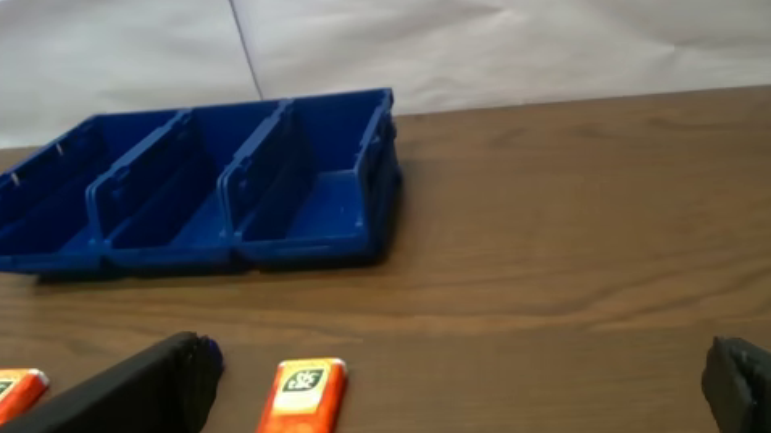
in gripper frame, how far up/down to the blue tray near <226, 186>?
down by 10.5cm

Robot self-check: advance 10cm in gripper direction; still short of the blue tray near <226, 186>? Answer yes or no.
yes

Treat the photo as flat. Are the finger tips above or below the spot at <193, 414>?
above

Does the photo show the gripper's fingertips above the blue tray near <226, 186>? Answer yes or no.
no

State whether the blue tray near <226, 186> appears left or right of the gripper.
left

